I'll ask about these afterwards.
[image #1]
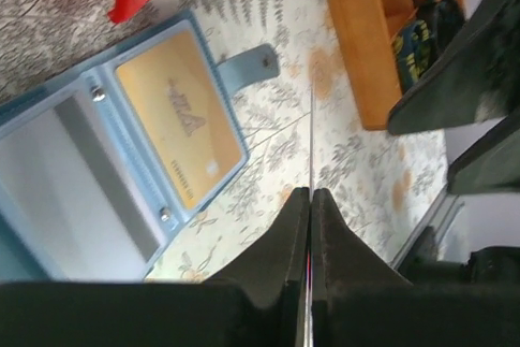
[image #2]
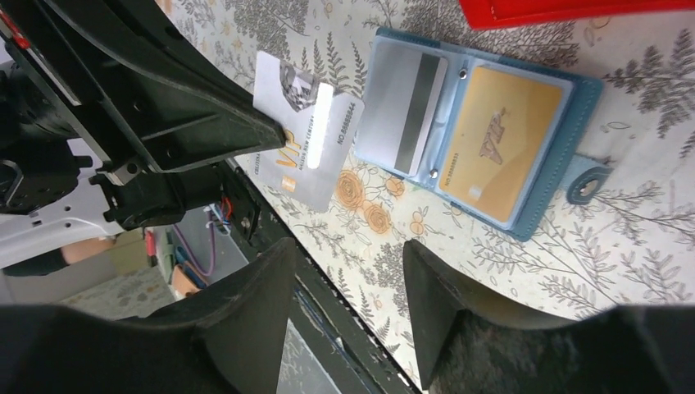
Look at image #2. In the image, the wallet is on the right.
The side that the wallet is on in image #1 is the left.
